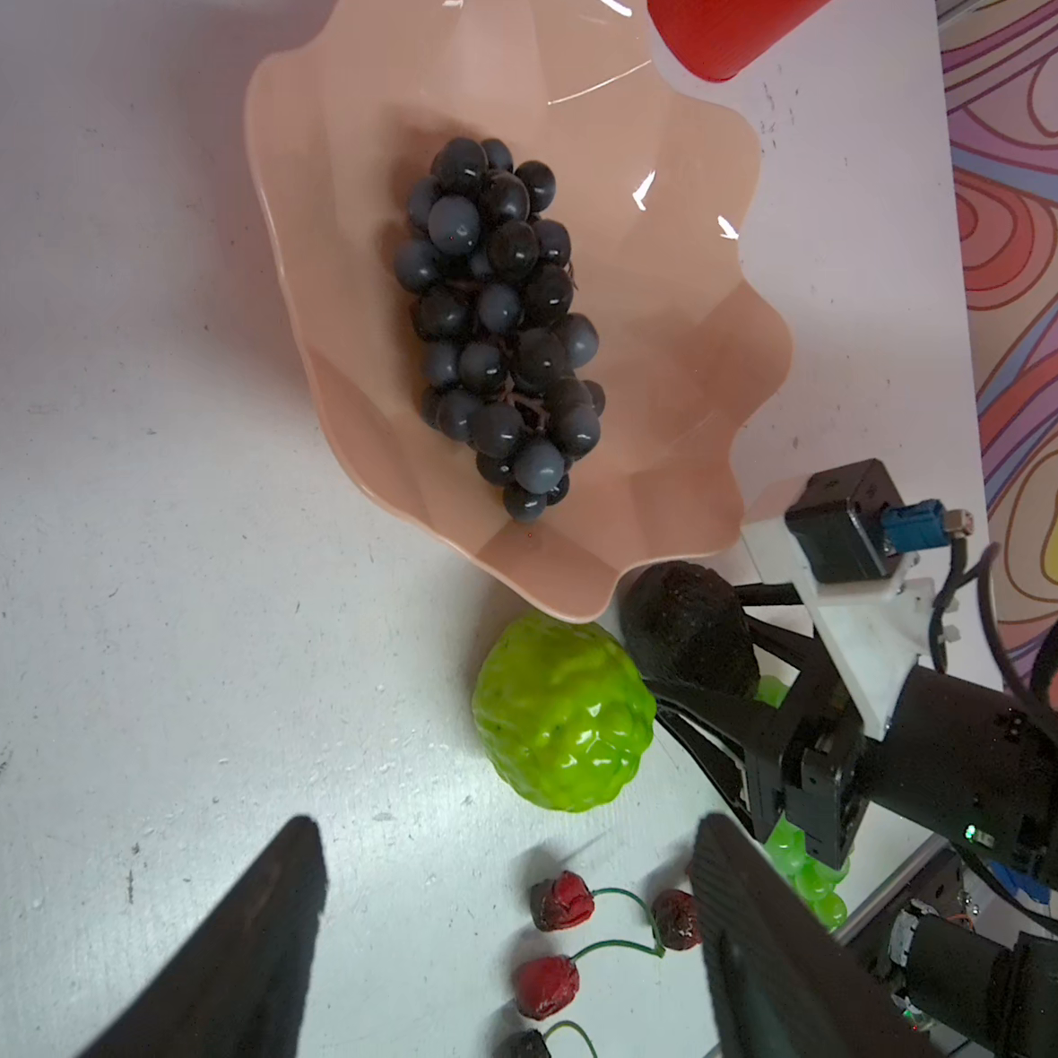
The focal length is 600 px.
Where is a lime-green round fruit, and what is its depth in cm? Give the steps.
Position in the image: (566, 708)
Opposite edges: (503, 778), (619, 645)
Size in pixels = sqrt((619 - 503)^2 + (778 - 645)^2) = 176 px
Physical size: about 6.7 cm
Distance = focal length * physical size / size in pixels = 600 * 6.7 / 176 = 22.8 cm
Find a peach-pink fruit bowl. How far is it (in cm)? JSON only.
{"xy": [517, 62], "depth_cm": 25.7}
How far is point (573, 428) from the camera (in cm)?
21.3
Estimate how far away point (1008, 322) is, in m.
0.611
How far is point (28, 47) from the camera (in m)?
0.192
